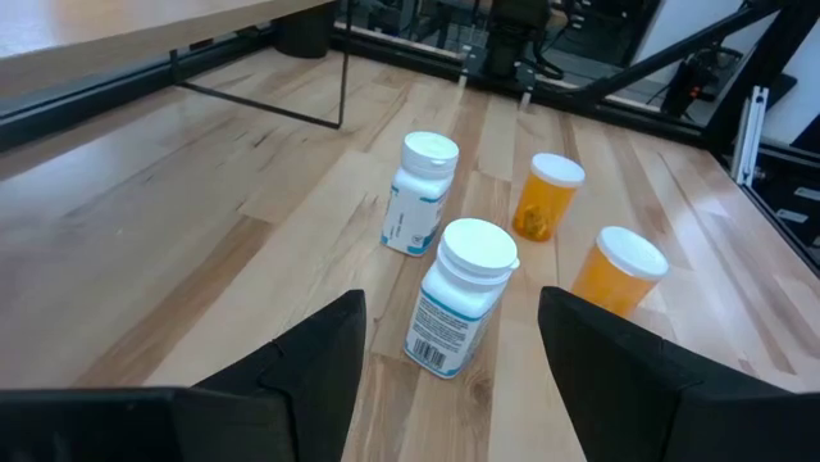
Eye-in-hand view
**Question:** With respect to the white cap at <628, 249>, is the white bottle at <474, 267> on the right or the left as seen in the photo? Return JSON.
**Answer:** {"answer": "left"}

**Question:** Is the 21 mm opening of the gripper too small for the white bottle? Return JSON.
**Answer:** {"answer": true}

